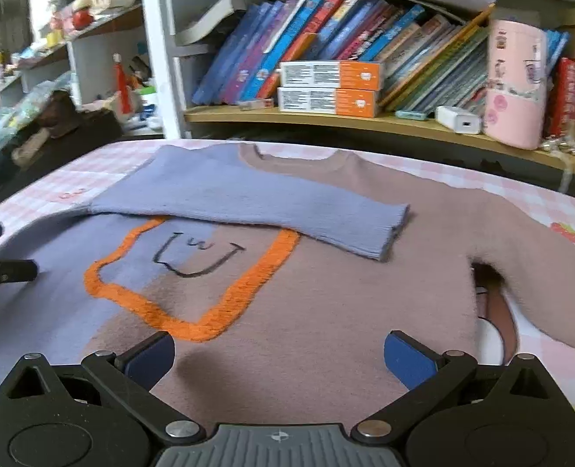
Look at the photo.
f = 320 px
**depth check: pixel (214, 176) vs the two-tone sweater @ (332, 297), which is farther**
pixel (214, 176)

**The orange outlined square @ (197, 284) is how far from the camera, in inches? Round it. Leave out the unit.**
8

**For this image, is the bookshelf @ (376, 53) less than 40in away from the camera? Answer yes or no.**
yes

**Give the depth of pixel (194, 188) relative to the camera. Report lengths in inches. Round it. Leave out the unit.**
12

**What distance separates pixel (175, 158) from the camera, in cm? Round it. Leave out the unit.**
37

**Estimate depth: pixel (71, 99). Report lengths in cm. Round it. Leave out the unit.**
54

